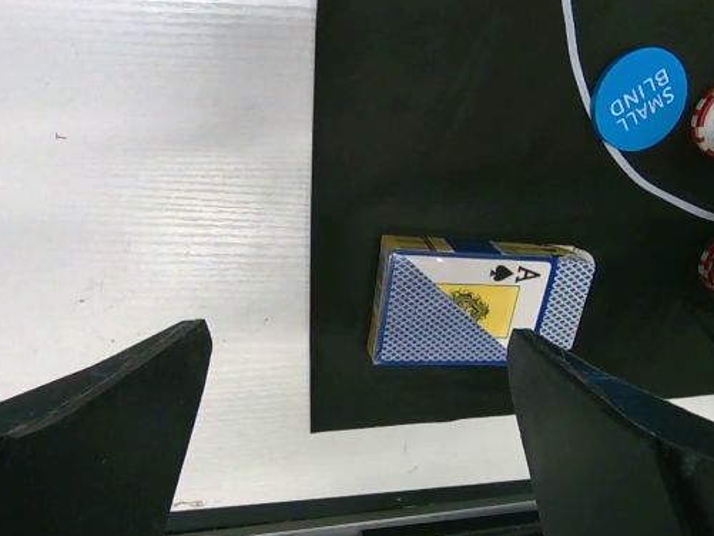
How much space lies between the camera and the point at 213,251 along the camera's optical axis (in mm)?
277

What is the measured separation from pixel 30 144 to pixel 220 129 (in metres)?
0.081

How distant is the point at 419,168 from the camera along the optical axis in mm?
276

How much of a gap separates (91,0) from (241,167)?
8.8 centimetres

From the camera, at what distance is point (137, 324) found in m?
0.286

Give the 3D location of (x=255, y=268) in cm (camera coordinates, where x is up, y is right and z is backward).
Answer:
(0.0, -5.1, -28.4)

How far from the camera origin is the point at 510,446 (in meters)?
0.361

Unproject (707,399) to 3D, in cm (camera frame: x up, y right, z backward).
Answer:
(-9.0, 24.1, -37.3)

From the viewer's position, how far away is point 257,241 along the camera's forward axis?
27.8 cm

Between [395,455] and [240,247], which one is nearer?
[240,247]

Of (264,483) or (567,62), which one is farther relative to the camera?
(264,483)

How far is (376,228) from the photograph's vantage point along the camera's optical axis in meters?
0.284

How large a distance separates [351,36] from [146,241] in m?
0.134

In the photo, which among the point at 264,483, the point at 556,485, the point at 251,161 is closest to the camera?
the point at 556,485

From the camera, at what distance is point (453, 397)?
1.104 feet

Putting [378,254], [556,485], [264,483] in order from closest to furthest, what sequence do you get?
[556,485] < [378,254] < [264,483]

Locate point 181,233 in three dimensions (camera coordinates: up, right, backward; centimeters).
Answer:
(1.7, -8.4, -27.1)

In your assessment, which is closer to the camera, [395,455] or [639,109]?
[639,109]

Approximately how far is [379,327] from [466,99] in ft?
0.390

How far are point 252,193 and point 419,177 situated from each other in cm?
8.1

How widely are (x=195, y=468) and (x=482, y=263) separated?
0.203 metres

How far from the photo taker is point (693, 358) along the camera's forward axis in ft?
1.165

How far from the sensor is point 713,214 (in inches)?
12.32
